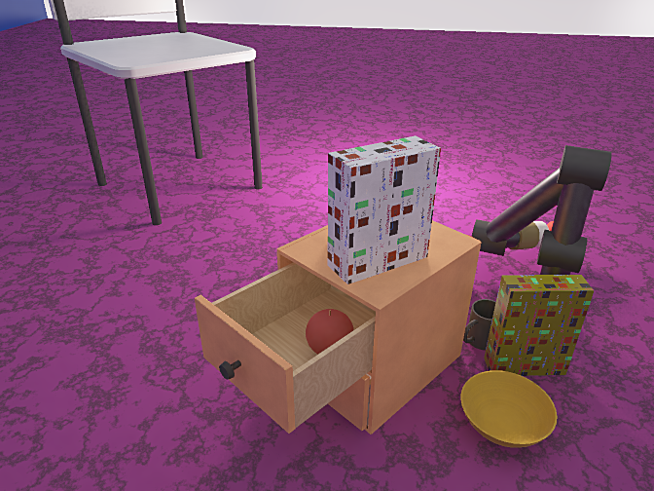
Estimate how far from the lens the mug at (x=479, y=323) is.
42.5 in

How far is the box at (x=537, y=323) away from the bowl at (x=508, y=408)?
6.7 in

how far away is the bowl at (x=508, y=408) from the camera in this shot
37.9 in

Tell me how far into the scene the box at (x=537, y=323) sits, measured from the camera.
38.1 in

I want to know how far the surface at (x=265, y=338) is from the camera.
36.3 in

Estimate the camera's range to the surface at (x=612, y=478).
33.0 in

